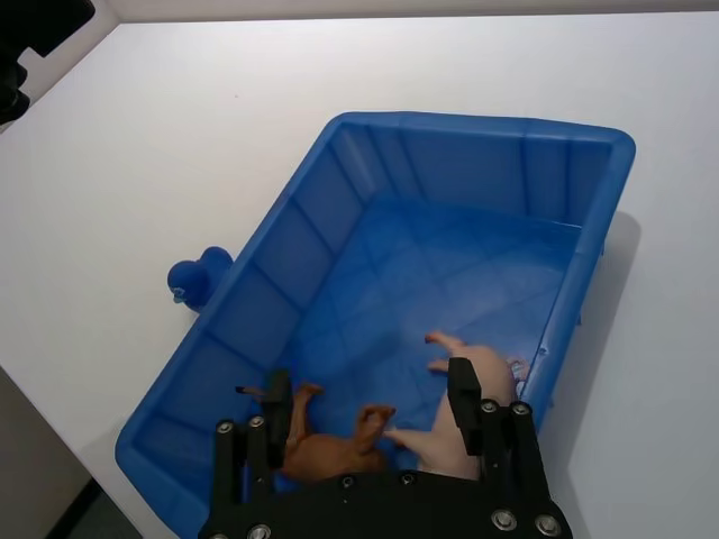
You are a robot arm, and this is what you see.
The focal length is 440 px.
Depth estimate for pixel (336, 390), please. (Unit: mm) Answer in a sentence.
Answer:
The z-distance from the camera to pixel (336, 390) is 270mm.
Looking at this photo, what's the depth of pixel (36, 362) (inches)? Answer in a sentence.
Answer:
Pixel (36, 362) appears at a camera distance of 15.8in.
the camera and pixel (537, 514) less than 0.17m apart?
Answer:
Yes.
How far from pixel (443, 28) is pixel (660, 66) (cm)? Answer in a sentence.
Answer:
Pixel (660, 66) and pixel (443, 28) sit about 19.6cm from each other.
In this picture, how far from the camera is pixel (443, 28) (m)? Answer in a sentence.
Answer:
The camera sees pixel (443, 28) at a depth of 0.426m.
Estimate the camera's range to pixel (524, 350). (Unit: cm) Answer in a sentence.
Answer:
Seen from the camera, pixel (524, 350) lies at a depth of 24.3cm.
